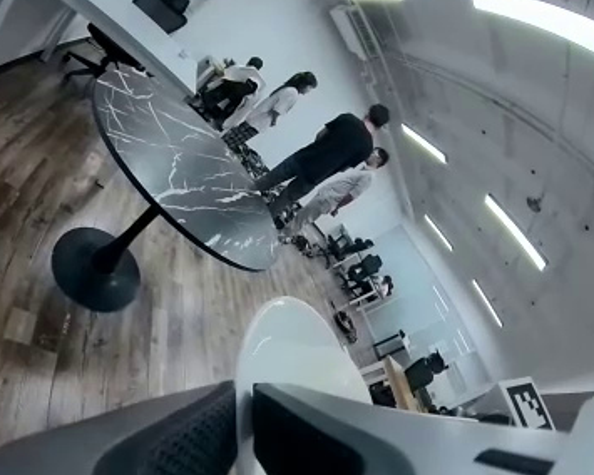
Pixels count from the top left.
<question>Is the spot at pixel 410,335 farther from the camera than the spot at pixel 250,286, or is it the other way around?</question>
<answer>The spot at pixel 410,335</answer>
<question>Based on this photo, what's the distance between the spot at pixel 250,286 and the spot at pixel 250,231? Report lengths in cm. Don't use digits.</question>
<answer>One hundred forty-five centimetres</answer>
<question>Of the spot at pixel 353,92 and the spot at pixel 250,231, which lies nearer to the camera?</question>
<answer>The spot at pixel 250,231</answer>
